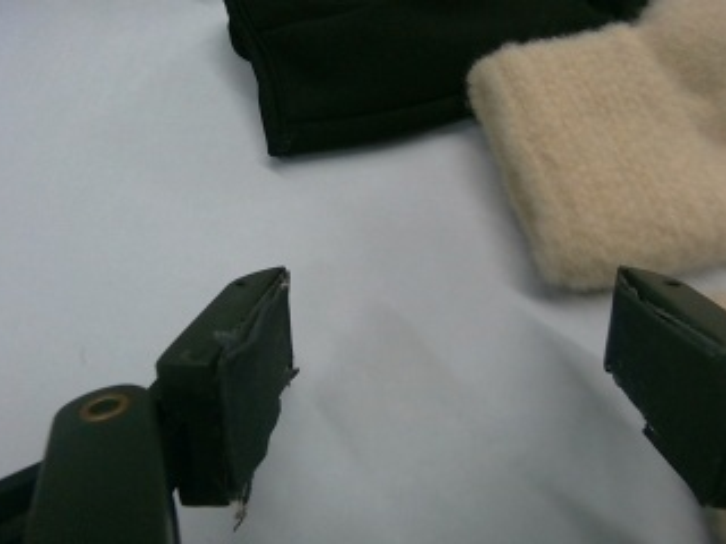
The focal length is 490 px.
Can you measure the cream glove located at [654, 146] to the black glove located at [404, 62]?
approx 7.6 cm

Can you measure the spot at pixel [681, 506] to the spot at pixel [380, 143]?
approx 12.3 cm

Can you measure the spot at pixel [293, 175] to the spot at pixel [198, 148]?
approx 3.4 cm

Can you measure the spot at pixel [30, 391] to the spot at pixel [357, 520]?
approx 8.4 cm

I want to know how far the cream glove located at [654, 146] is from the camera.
Its depth is about 12.1 cm.

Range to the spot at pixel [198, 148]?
That's 16.1 cm.

